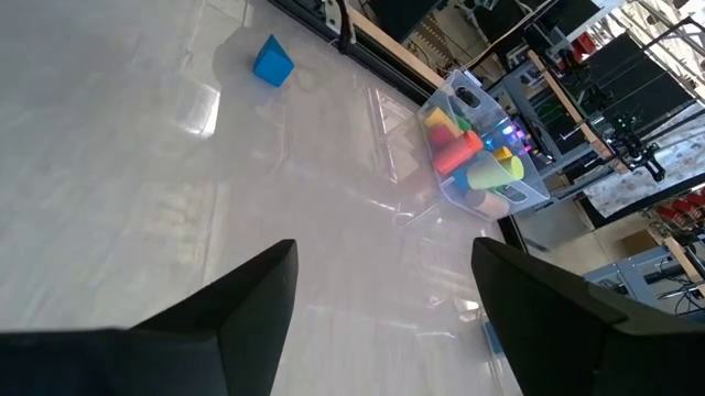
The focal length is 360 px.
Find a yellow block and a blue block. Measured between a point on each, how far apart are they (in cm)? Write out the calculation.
Yellow block: at (436, 119), depth: about 51.0 cm
Blue block: at (272, 62), depth: about 32.9 cm
Difference in the image plane: about 19.5 cm
Depth difference = 51.0 - 32.9 = 18.1 cm
Total distance = sqrt(difference in the image plane^2 + depth difference^2) = sqrt(19.5^2 + 18.1^2) = 26.6 cm
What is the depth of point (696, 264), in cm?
213.7
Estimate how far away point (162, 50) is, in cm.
27.9
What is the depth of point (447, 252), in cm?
39.4
